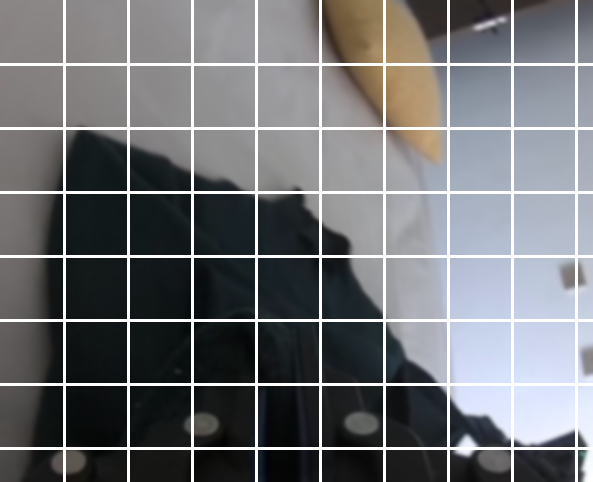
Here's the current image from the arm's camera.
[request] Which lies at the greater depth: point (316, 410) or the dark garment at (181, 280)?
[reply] The dark garment at (181, 280)
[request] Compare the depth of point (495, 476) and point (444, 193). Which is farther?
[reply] Point (444, 193)
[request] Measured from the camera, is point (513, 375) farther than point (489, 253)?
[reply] Nope
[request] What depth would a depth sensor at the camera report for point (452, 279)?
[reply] 5.7 ft
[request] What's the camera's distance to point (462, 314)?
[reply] 5.5 ft
